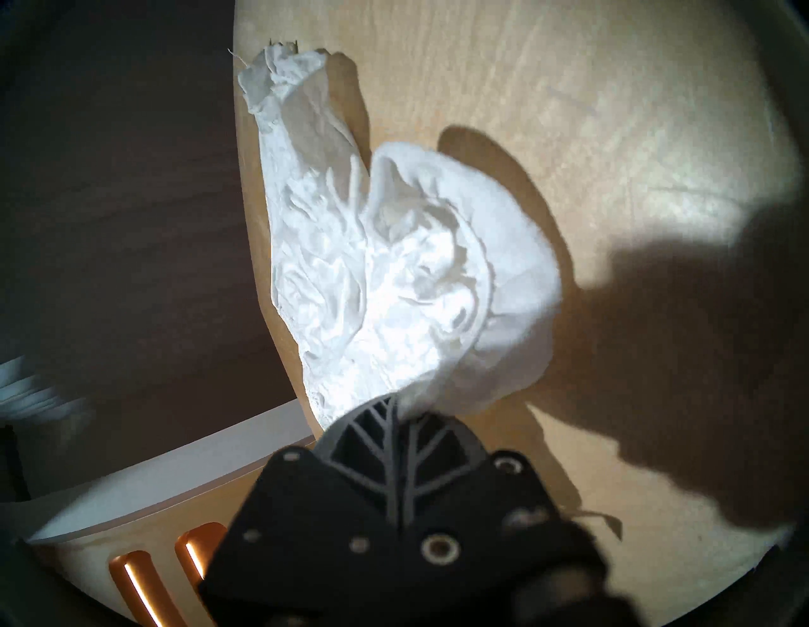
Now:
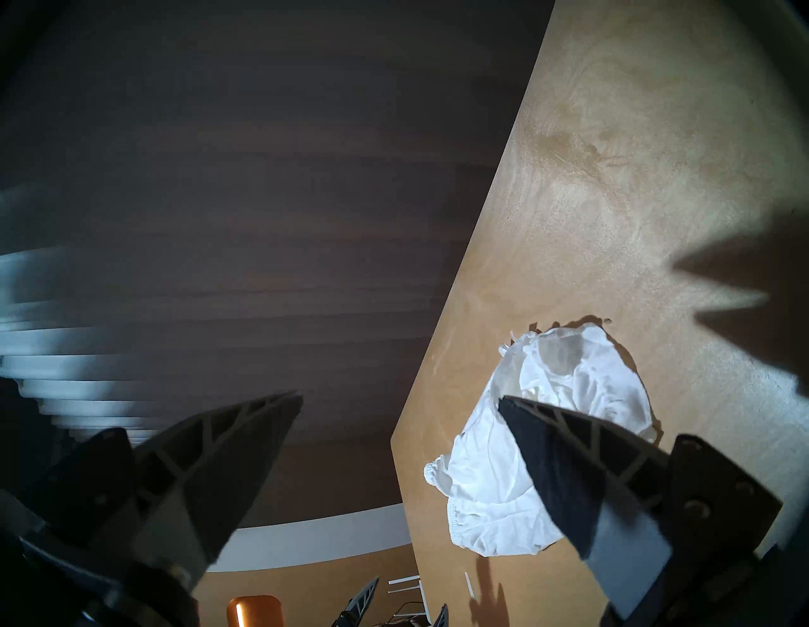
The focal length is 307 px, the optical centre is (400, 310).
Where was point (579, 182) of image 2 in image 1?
out of view
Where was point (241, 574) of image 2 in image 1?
[176, 509]
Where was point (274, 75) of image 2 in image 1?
out of view
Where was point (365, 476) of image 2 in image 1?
[275, 382]
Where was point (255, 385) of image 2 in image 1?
[124, 305]
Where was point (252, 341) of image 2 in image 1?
[102, 249]
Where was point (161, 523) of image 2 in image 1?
on the gripper
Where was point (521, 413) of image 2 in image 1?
on the gripper
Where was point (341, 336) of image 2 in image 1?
[199, 225]
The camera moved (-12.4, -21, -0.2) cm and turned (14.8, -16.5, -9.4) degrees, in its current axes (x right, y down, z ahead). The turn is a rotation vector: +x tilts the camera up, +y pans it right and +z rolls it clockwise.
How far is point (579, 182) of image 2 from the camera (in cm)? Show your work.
In image 1: out of view, so can't triangulate
Estimated depth ~ 20.5 cm
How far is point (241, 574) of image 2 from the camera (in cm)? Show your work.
In image 1: (176, 509)
Lens distortion: too large to triangulate
Estimated depth ~ 148.3 cm
